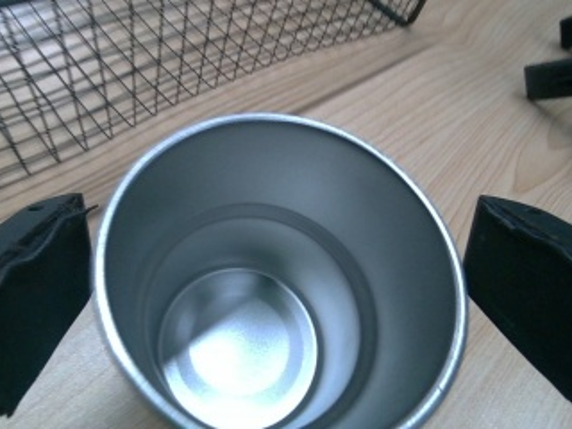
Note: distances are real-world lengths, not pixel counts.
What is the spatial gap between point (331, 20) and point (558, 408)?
250mm

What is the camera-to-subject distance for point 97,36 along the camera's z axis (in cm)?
22.4

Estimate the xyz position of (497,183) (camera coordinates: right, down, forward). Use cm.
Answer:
(12.1, -1.8, 23.3)

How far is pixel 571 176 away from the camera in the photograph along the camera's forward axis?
250 mm

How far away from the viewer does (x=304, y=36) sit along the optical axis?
26.8 cm

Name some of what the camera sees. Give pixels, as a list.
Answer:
- steel cup (277, 276)

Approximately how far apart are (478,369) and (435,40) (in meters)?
0.240

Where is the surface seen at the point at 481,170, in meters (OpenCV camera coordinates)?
(0.113, -0.026, 0.236)

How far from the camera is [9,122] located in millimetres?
179

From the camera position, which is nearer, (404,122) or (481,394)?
(481,394)

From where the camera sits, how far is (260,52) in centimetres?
24.8

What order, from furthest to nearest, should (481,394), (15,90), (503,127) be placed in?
(503,127)
(15,90)
(481,394)

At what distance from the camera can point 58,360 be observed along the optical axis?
13.4cm

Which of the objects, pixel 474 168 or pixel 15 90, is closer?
pixel 15 90

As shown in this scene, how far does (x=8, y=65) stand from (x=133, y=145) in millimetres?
89

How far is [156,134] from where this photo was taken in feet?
0.646

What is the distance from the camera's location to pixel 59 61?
0.208 m

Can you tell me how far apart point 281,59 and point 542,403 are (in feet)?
0.729
